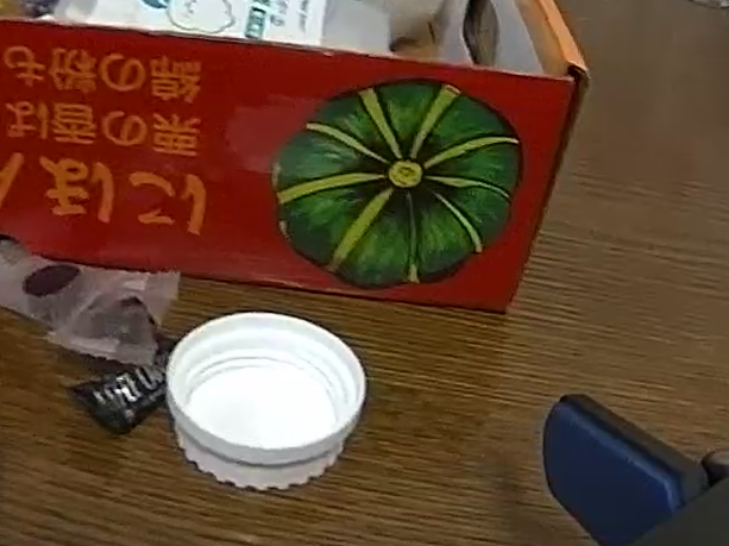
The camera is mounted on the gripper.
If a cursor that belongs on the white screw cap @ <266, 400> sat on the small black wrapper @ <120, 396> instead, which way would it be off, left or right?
Left

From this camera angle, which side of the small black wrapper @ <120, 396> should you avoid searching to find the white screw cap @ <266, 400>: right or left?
Left

